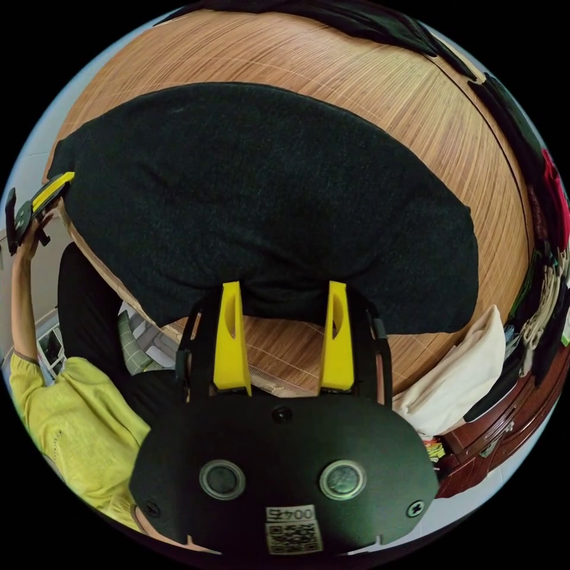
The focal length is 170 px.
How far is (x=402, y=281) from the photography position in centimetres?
15.2

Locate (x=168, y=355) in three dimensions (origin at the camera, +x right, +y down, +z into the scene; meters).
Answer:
(-0.714, 0.399, 0.807)

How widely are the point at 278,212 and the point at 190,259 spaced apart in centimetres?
10.0

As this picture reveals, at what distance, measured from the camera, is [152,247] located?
14.5 cm

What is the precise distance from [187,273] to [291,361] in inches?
7.58

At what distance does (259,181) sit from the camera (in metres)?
0.13

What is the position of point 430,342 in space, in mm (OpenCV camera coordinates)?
(282, 105, 241)

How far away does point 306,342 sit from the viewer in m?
0.23

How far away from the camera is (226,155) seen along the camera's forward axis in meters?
0.12

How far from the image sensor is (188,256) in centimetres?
15.2

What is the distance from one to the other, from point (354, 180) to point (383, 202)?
0.04 metres

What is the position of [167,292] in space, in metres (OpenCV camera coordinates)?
(-0.138, 0.004, 0.164)

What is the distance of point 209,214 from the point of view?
14.0cm

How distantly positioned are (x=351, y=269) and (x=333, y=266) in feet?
0.06

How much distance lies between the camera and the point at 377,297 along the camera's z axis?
16.0 centimetres

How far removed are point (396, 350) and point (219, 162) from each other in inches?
14.27

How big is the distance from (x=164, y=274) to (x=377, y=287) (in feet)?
0.76

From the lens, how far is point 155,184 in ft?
0.41
